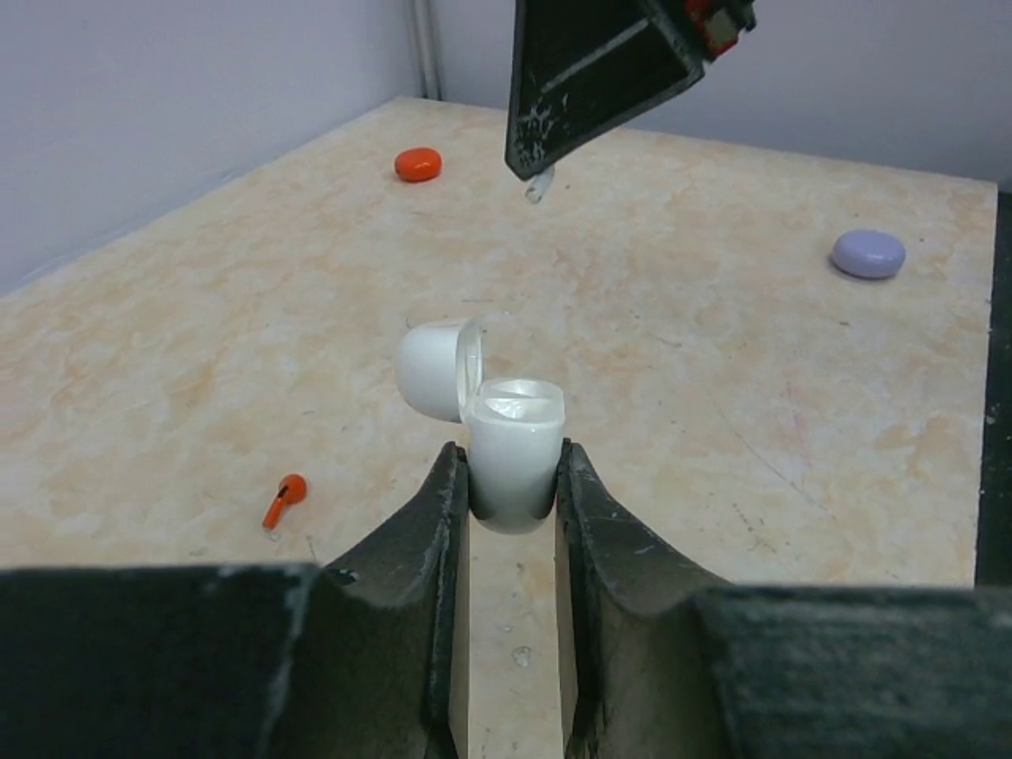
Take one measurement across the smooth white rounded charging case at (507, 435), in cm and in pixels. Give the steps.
True span ~ 4.6 cm
Edges: (438, 322), (551, 505)
Span in pixels = sqrt((551 - 438)**2 + (505 - 322)**2) = 215 px
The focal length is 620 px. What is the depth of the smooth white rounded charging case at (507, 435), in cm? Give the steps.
Depth = focal length * true span / span in pixels = 620 * 4.6 / 215 = 13.3 cm
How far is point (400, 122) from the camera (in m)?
0.771
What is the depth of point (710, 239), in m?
0.517
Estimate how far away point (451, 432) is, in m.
0.370
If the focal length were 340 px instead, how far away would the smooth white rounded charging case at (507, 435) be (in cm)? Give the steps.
Depth = focal length * true span / span in pixels = 340 * 4.6 / 215 = 7.3 cm
